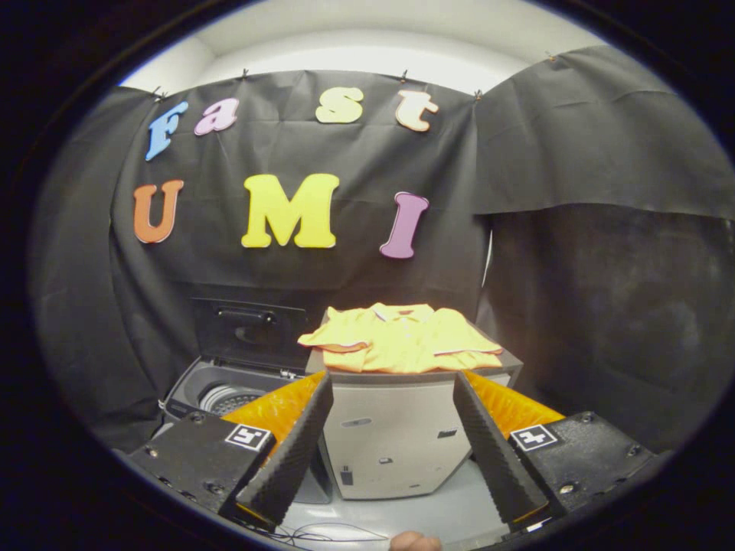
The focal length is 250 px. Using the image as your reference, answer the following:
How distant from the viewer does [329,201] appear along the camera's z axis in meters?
0.870

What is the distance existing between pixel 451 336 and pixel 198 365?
28.80 inches

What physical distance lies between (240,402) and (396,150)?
45.85 inches

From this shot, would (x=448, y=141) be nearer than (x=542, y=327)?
No

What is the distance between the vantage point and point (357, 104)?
78.3 centimetres

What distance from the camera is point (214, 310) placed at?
0.589m

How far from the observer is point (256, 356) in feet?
2.055

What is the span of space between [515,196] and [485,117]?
0.510 metres

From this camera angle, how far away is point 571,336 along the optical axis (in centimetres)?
50.0

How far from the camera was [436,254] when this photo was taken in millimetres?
947

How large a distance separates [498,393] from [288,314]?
583mm

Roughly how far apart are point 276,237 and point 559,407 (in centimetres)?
119.9

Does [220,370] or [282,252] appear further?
[282,252]

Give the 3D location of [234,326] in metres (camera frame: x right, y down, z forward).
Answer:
(-0.376, 0.159, 0.604)

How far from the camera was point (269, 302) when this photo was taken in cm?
92.1

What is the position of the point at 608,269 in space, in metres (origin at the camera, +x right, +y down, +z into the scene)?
(0.590, -0.020, 0.386)

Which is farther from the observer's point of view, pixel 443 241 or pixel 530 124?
pixel 443 241

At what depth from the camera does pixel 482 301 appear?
2.975 feet

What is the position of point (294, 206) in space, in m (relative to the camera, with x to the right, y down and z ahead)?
(-0.276, -0.291, 0.854)

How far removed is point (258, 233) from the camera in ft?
2.798

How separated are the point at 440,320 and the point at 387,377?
22.6cm
